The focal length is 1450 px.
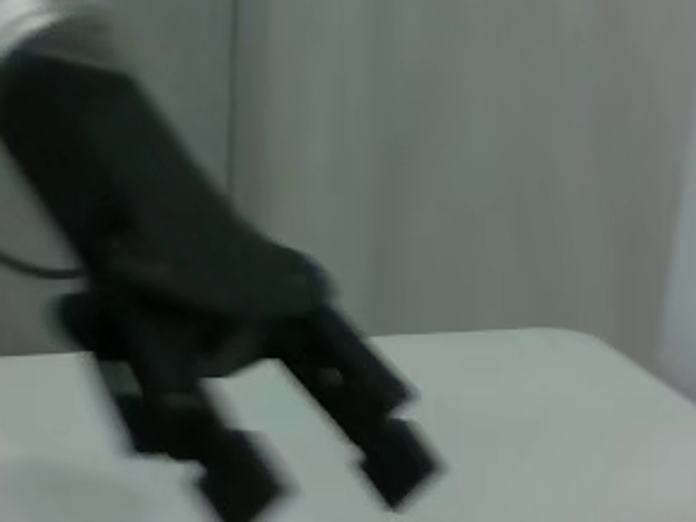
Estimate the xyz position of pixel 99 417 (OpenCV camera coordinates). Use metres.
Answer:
(-0.118, 0.075, 0.687)

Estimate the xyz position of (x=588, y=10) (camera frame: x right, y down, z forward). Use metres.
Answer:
(0.152, -0.158, 0.939)

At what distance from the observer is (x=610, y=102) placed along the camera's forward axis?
917 mm

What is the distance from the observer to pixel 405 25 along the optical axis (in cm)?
120.7

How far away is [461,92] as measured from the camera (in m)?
1.119

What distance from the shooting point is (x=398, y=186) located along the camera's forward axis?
1.238 meters

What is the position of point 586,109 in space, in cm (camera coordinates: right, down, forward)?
(15.2, -9.7, 94.7)

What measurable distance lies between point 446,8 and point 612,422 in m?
0.480

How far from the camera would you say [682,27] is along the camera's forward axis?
84.3 centimetres

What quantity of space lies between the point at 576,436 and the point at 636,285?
19.9 centimetres

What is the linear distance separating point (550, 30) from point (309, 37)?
464 mm

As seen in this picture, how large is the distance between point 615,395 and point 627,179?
0.174 m

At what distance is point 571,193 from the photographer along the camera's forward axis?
3.175 ft

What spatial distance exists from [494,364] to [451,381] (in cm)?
4.1

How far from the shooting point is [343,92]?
134.1cm

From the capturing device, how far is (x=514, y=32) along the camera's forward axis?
1035 millimetres

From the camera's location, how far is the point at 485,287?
1095 mm
